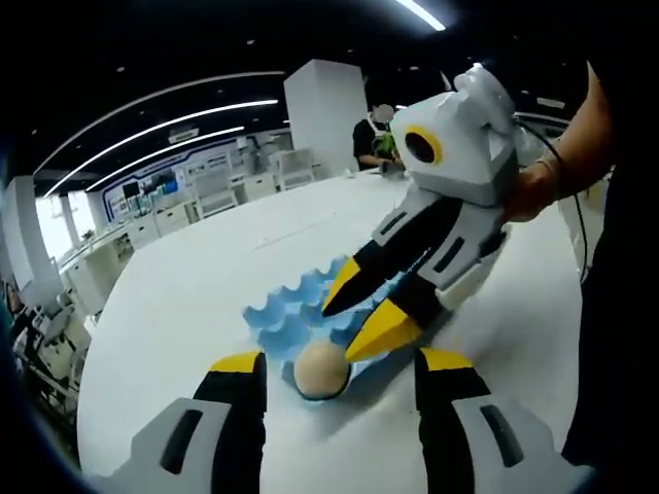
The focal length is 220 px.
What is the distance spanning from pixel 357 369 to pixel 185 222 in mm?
2618

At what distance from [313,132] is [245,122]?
144.82 inches

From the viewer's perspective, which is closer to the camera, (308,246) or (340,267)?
(340,267)

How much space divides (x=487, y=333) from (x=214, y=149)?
7.494m

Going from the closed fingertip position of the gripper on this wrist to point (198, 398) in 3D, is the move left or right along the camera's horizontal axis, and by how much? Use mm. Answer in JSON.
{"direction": "left", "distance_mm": 51}

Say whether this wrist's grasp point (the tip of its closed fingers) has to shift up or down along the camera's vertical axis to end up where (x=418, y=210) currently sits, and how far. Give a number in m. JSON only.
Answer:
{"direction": "up", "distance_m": 0.081}

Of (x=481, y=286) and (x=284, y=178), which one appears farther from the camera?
(x=284, y=178)

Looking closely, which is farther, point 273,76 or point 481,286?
point 273,76

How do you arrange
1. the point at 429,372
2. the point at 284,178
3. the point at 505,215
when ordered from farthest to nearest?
the point at 284,178 → the point at 505,215 → the point at 429,372

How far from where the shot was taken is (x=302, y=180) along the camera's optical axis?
2.890m

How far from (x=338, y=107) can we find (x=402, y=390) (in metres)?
3.726

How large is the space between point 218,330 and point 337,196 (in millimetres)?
679

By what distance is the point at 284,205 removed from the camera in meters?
0.816

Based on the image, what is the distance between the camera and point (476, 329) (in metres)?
0.185

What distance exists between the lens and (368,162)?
159.0 cm

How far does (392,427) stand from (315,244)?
1.177 feet

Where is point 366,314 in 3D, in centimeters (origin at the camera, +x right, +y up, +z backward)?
(2.7, -5.8, -19.3)

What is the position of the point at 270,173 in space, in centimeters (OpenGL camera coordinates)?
(-90.2, 104.9, -274.2)

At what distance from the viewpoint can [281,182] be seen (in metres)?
2.744

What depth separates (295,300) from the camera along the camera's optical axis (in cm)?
24.9

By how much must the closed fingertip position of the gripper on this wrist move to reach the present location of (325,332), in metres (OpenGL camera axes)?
(-0.007, -0.019, -0.053)

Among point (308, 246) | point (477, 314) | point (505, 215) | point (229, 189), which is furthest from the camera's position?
point (229, 189)

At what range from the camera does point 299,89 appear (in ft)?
9.938

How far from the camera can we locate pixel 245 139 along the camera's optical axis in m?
5.695

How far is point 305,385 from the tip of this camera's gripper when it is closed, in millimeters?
50

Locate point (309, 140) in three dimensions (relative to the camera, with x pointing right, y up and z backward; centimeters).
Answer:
(-46.9, 188.7, -338.7)

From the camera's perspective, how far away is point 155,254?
0.580m
